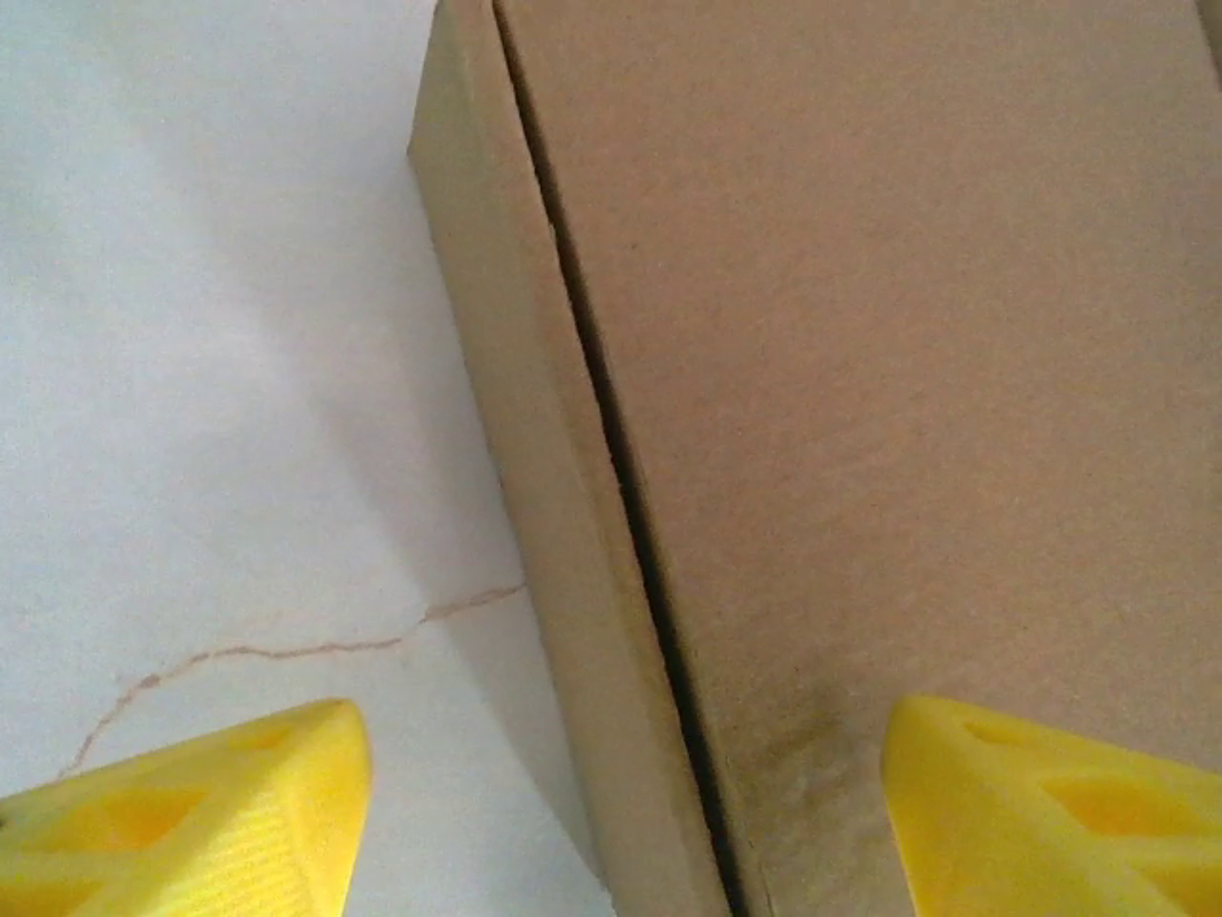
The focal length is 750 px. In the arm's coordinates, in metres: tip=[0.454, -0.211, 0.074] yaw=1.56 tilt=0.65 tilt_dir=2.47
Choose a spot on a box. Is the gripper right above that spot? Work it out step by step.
Box: pixel (860, 383)
Spot straight below the gripper: (603, 723)
Offset right in the picture ≈ 0.034 m
Offset up in the picture ≈ 0.045 m
Picture right, in the arm's axes = (cos(yaw), sin(yaw)) = (cos(1.56), sin(1.56)) = (0.011, 1.000)
Picture up, in the arm's axes = (-sin(yaw), cos(yaw)) = (-1.000, 0.011)
Move = offset right * picture right + offset up * picture up = 0.034 * (0.011, 1.000) + 0.045 * (-1.000, 0.011) = (-0.045, 0.034) m
New position = tip + move = (0.454, -0.211) + (-0.045, 0.034) = (0.409, -0.177) m
Distance to move = sqrt((-0.045)^2 + 0.034^2) = 0.056 m
Lined up (within 0.02 m)? 0.056 >= 0.02, so no
